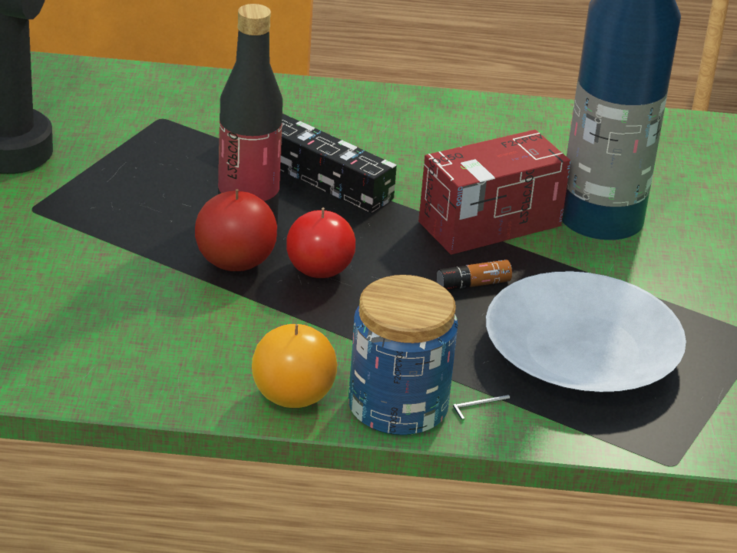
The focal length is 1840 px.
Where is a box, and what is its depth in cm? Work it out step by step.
Position in the image: (336, 166)
Opposite edges: (322, 190), (344, 141)
Size in pixels = sqrt((344 - 322)^2 + (190 - 141)^2) = 54 px
True size ≈ 5.5 cm
Distance from the camera = focal length * true size / size in pixels = 1840 * 5.5 / 54 = 187.4 cm
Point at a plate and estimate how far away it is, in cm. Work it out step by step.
Position in the image: (586, 331)
Opposite edges: (487, 315), (684, 347)
Size in pixels = sqrt((684 - 487)^2 + (347 - 315)^2) = 200 px
True size ≈ 18.0 cm
Distance from the camera = focal length * true size / size in pixels = 1840 * 18.0 / 200 = 165.6 cm
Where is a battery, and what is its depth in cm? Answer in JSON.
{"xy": [474, 275], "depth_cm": 174.6}
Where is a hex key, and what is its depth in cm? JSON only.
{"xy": [477, 402], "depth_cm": 161.0}
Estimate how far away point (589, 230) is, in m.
1.839
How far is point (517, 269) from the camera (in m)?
1.788
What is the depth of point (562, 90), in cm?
359.9
